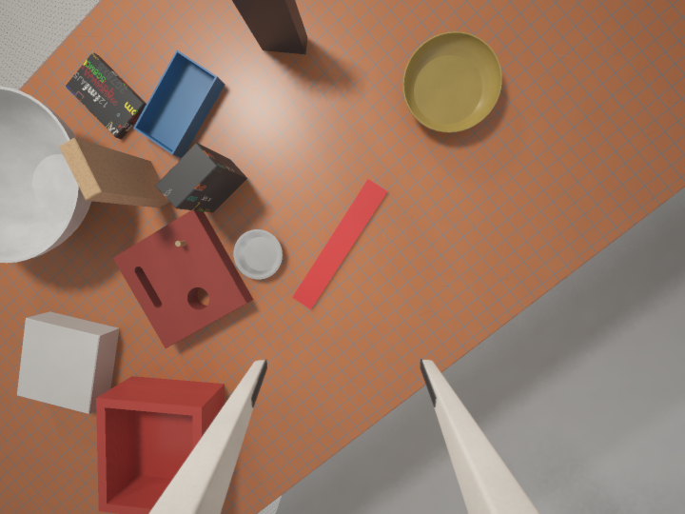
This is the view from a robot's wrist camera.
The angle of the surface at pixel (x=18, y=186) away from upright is 48 deg.
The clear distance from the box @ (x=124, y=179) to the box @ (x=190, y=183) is 0.029 metres.
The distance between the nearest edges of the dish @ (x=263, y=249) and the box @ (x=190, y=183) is 0.040 metres.
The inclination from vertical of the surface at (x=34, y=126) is 41 deg.
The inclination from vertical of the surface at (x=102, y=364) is 0 deg.
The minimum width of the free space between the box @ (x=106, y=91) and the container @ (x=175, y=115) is 0.009 metres.
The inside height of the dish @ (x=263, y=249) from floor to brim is 0.007 metres.
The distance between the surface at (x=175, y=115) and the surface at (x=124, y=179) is 0.093 metres.
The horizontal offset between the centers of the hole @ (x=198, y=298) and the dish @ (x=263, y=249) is 0.074 metres.
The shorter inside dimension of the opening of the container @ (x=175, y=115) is 0.044 metres.
